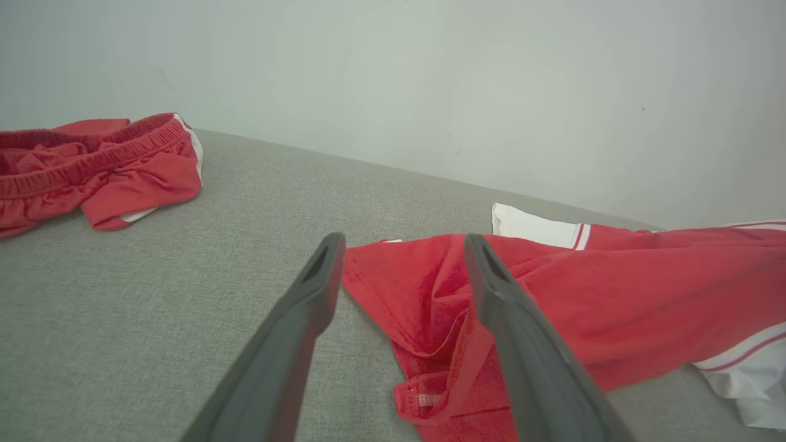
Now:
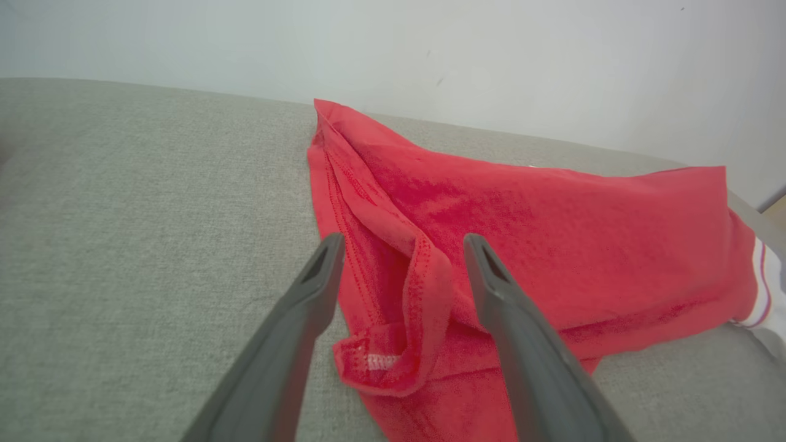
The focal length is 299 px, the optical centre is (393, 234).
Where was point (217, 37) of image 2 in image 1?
[303, 115]
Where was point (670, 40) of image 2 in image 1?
[639, 128]
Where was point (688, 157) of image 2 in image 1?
[673, 223]
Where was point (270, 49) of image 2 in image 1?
[338, 125]
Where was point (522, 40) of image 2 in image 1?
[520, 127]
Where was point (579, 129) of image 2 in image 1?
[571, 194]
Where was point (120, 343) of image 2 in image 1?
[290, 257]
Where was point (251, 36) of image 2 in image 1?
[326, 116]
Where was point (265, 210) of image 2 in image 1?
[354, 211]
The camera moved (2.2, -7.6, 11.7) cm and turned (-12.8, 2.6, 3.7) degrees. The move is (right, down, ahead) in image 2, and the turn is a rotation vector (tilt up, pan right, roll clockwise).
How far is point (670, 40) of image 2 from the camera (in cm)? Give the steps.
In image 1: (639, 128)
Lens distortion: too large to triangulate
Depth ≈ 50.6 cm
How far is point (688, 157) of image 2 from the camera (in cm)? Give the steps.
In image 1: (673, 223)
Lens distortion: too large to triangulate
Depth ≈ 71.2 cm
